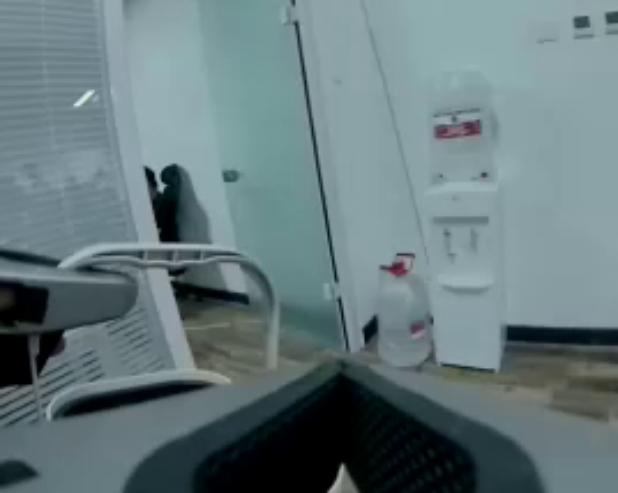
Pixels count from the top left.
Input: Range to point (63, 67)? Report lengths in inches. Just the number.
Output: 27.8
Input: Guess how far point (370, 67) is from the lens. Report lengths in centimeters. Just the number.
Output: 152.2
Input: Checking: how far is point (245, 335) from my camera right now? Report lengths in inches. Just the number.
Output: 87.1
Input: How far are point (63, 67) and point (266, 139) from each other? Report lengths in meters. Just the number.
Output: 1.142
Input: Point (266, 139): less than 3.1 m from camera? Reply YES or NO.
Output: YES
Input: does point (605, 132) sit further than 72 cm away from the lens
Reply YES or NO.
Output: YES
